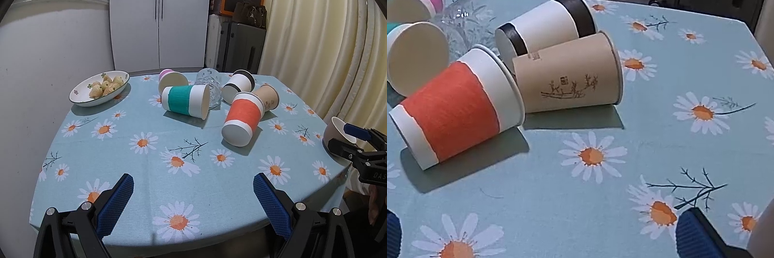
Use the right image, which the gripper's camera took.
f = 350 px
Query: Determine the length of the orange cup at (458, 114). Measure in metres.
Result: About 0.093 m
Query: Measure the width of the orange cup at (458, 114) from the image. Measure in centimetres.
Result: About 6.2 cm
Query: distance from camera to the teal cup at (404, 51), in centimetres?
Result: About 30.9 cm
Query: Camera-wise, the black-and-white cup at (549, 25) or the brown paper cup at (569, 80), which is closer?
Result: The brown paper cup
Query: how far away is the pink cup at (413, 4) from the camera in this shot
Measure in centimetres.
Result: About 37.7 cm
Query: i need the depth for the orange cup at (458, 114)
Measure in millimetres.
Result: About 252 mm
